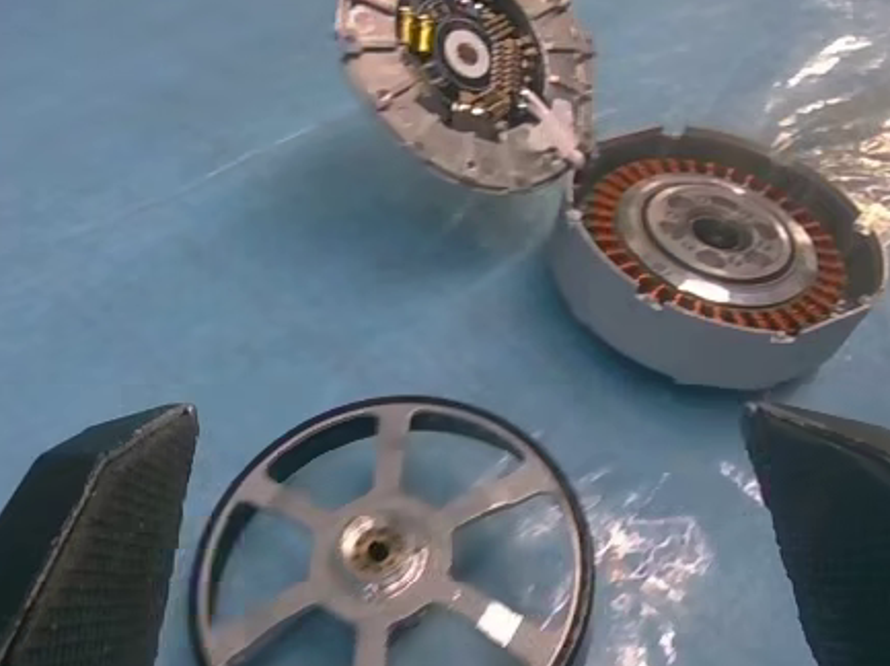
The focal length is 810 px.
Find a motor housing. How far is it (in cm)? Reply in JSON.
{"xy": [623, 299], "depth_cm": 21.8}
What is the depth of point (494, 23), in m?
0.251
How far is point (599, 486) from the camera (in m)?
0.206
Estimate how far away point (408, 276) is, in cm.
25.2
